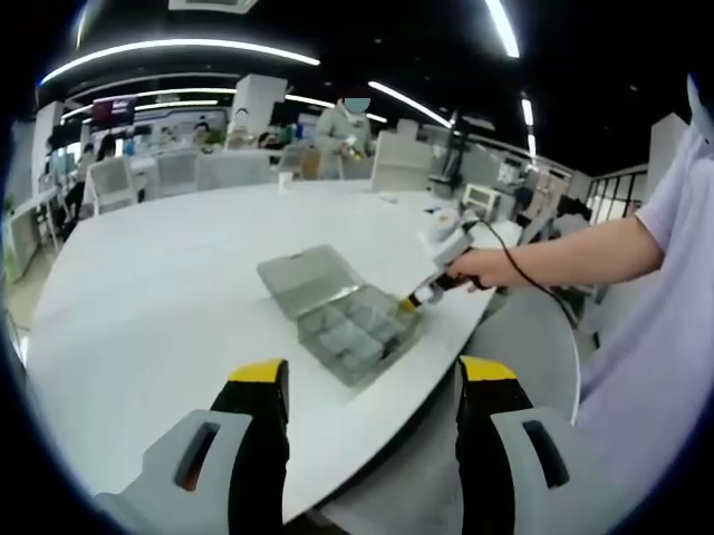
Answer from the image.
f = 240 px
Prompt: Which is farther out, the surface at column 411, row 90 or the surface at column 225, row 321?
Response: the surface at column 411, row 90

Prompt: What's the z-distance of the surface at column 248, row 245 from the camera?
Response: 560 mm

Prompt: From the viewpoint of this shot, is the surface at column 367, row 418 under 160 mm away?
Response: nope

